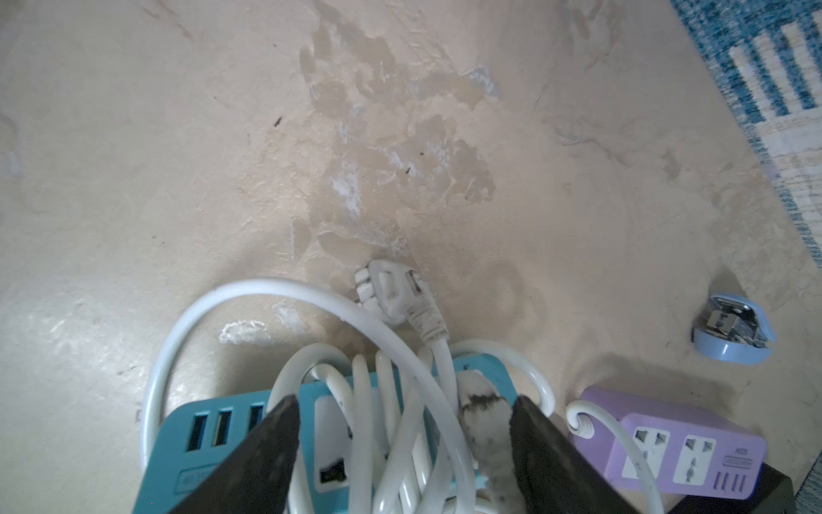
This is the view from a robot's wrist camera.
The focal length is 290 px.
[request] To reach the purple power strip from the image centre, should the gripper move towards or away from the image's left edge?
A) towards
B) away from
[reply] B) away from
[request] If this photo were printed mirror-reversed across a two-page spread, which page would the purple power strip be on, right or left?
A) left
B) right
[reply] A) left
